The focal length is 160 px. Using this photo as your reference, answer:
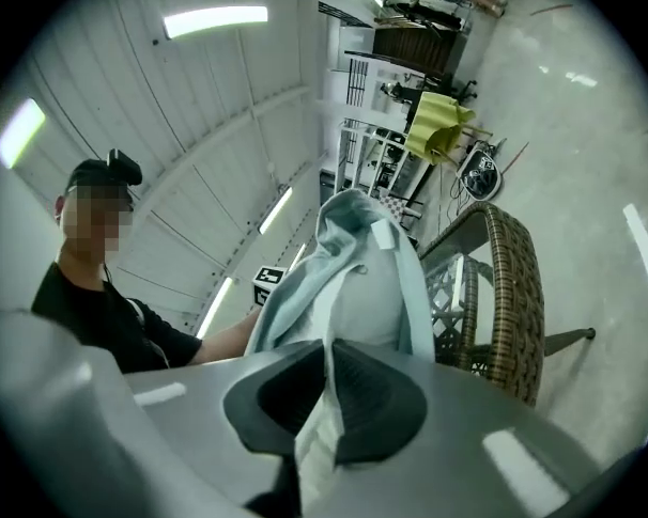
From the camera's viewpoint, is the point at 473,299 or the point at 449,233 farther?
the point at 449,233

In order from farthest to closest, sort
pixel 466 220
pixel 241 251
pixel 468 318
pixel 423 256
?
pixel 241 251 > pixel 423 256 > pixel 466 220 > pixel 468 318

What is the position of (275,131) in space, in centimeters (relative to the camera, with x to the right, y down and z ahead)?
(-91.4, -236.0, 248.5)

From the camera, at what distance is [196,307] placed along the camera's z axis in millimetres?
2390

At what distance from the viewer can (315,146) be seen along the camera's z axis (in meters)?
3.599

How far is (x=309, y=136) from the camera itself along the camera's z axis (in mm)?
3356

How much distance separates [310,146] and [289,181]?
107.3cm

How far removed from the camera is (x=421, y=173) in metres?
2.632

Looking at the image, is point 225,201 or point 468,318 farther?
point 225,201

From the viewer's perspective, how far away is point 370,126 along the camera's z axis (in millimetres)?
2600

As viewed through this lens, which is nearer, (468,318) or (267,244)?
(468,318)

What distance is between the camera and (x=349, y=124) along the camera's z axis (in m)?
2.713

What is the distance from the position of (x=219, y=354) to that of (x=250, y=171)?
2.972 metres

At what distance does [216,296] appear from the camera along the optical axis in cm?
233.2

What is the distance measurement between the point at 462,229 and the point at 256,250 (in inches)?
152.57

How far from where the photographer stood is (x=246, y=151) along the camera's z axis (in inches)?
85.52

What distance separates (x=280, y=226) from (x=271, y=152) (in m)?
1.953

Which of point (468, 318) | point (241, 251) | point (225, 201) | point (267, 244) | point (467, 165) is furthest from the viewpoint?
point (267, 244)

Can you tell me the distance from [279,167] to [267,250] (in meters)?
2.076

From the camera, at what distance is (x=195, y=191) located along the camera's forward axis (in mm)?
1715

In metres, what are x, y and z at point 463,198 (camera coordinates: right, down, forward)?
(1.333, -0.593, 1.194)

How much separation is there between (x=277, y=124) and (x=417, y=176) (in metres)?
2.912

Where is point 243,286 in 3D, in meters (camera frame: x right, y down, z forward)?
(-1.962, 0.670, 3.664)
